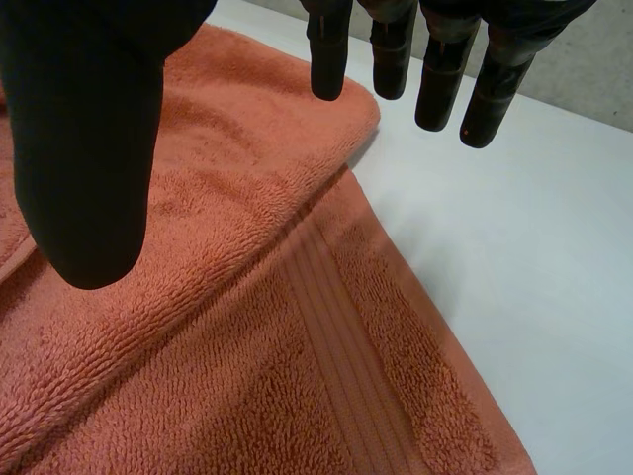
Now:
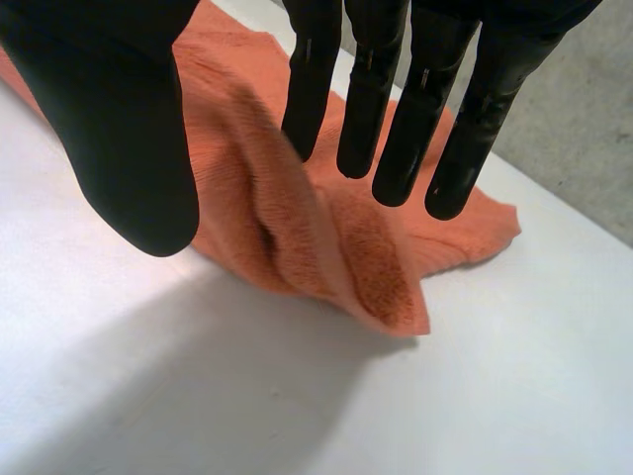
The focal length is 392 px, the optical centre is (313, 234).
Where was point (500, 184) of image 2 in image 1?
[560, 127]
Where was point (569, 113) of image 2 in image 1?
[610, 44]
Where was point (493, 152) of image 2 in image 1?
[540, 101]
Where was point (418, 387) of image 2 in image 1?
[578, 294]
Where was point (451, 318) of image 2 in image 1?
[577, 242]
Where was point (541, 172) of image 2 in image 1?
[593, 107]
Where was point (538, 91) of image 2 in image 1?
[575, 32]
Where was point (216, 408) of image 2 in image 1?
[457, 326]
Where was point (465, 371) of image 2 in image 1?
[607, 278]
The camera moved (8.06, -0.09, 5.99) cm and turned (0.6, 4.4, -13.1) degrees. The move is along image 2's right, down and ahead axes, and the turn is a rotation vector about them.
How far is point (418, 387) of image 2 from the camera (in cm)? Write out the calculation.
Same point in image 1: (578, 294)
Lens distortion: small
Corrected for the turn = (578, 294) rotated by (-0.6, -4.4, 13.1) degrees = (517, 348)
Shift in x = 517 − 418 = 99 px
Pixels from centre = 517 − 313 = 204 px
Depth = (focal length × move right − pixels from centre × move ahead) ÷ shift = (392 × 8.06 − 204 × 5.99) ÷ 99 = (3159.52 − 1221.96) ÷ 99 = 1937.56 ÷ 99 = 19.6 cm
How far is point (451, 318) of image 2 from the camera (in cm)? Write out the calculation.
Same point in image 1: (577, 242)
Lens distortion: small
Corrected for the turn = (577, 242) rotated by (-0.6, -4.4, 13.1) degrees = (527, 299)
Shift in x = 527 − 451 = 76 px
Pixels from centre = 527 − 313 = 214 px
Depth = (focal length × move right − pixels from centre × move ahead) ÷ shift = (392 × 8.06 − 214 × 5.99) ÷ 76 = (3159.52 − 1281.86) ÷ 76 = 1877.66 ÷ 76 = 24.7 cm
